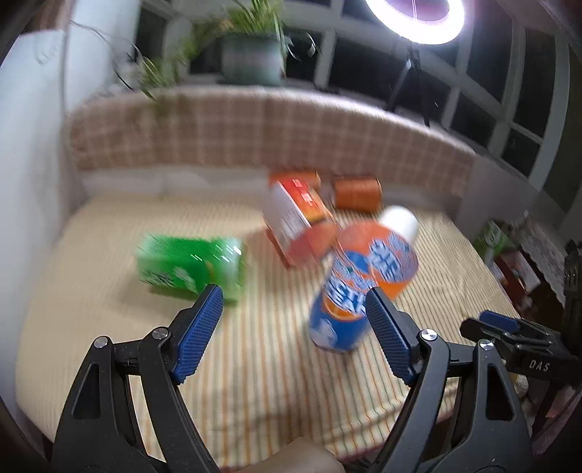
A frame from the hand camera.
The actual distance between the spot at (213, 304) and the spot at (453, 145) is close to 56.3 centimetres.
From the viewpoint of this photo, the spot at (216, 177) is 38.6 centimetres away.
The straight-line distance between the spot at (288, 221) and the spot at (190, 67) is 107.1 centimetres.
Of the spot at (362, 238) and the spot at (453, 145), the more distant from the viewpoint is the spot at (453, 145).
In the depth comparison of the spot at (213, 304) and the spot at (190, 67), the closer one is the spot at (213, 304).
